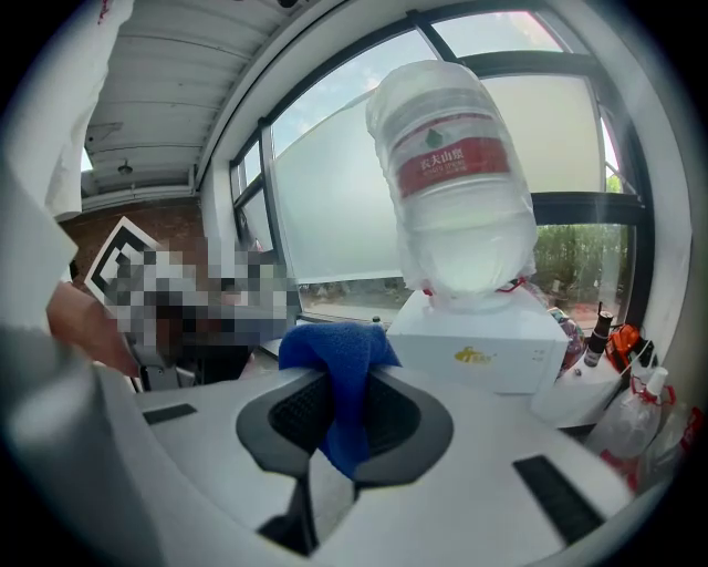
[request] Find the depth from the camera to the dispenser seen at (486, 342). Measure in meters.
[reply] I'd estimate 0.193 meters.
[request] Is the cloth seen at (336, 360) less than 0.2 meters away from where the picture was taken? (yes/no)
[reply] Yes
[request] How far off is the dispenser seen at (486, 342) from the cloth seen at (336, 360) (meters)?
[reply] 0.229 meters
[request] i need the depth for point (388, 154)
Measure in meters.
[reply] Estimated at 0.276 meters.
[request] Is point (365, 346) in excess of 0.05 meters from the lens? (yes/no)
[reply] Yes
